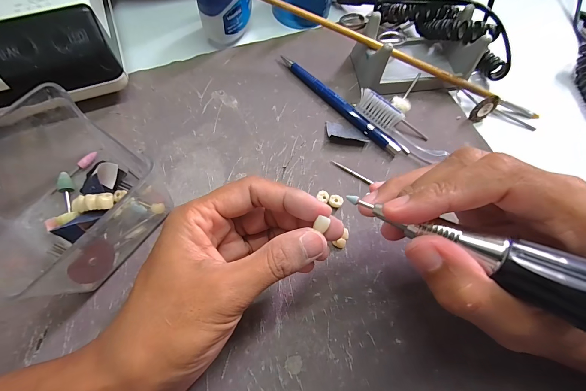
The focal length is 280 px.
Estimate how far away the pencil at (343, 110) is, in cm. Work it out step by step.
Opposite edges: (281, 56), (398, 153)
True size parallel to the image plane: about 13.1 cm
Size in pixels = sqrt((398 - 281)^2 + (153 - 56)^2) = 152 px
Distance = focal length * true size / size in pixels = 280 * 13.1 / 152 = 24.1 cm
